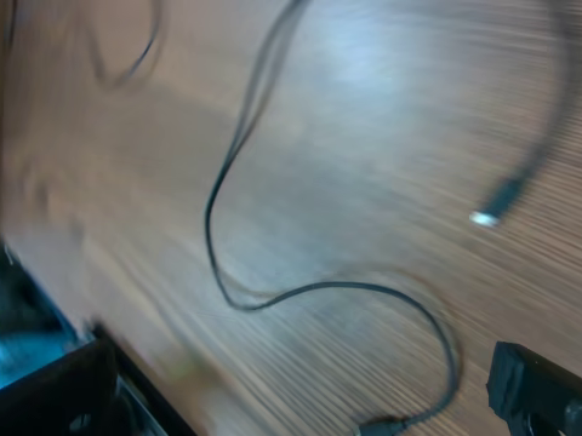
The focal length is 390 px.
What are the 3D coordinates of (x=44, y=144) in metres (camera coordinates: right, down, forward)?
(-0.384, -0.115, 0.628)

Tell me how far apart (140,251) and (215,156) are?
0.18 m

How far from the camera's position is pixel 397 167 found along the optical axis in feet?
0.86

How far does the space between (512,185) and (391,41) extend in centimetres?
12.2

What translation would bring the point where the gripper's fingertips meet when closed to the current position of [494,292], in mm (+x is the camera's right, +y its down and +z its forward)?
(119, 11, 137)

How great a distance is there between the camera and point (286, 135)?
320 mm

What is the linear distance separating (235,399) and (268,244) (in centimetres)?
17.2

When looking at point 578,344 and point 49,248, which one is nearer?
point 578,344

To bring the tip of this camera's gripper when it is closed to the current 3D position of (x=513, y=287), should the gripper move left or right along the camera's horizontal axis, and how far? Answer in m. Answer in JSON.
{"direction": "right", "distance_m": 0.127}

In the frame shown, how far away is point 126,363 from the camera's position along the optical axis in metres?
0.54

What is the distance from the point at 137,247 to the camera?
0.48 metres

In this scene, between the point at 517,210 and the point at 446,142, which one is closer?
the point at 517,210

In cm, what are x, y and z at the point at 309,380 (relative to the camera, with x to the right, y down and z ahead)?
(1.6, 13.9, 33.4)

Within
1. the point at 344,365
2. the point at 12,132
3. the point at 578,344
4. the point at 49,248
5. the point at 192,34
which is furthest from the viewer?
the point at 12,132

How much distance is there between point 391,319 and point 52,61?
590mm

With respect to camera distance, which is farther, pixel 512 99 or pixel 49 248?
pixel 49 248

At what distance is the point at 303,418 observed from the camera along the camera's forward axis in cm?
34.3

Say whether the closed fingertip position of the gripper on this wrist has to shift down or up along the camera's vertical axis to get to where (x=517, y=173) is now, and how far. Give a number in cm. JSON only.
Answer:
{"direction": "up", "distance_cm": 6.0}

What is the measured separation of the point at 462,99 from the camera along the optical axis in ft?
0.76

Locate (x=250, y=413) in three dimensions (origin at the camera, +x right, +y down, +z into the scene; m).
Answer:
(-0.039, 0.192, 0.387)

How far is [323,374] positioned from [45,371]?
0.909 ft

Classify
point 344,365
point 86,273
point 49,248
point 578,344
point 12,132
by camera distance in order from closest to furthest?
point 578,344 < point 344,365 < point 86,273 < point 49,248 < point 12,132

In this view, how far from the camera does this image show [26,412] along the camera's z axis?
0.07 meters

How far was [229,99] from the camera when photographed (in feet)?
1.18

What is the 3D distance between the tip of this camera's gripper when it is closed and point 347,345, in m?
0.22

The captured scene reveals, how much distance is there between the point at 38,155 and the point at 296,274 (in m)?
0.54

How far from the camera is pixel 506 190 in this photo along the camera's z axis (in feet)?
0.73
